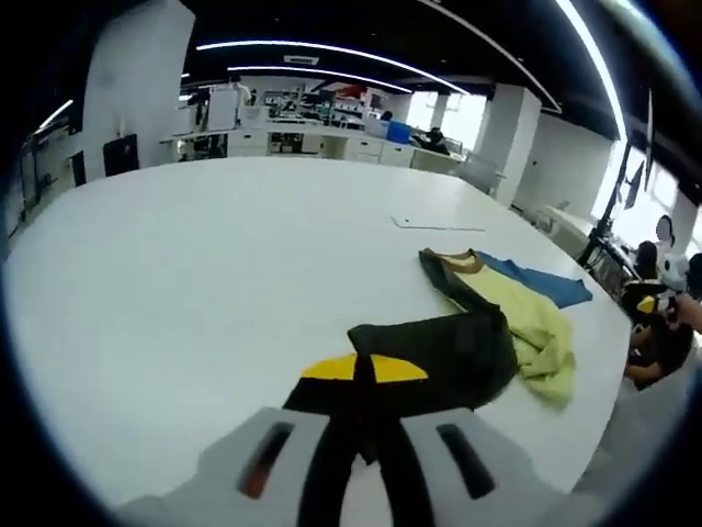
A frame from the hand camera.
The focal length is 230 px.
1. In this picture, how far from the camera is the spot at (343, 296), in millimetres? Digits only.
289
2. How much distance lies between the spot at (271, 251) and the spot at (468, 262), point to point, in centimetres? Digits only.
35.0
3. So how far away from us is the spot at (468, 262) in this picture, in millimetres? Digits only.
408
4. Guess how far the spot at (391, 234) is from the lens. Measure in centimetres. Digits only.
45.2
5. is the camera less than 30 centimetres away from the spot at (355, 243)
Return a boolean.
False
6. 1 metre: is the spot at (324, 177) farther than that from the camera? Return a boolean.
False
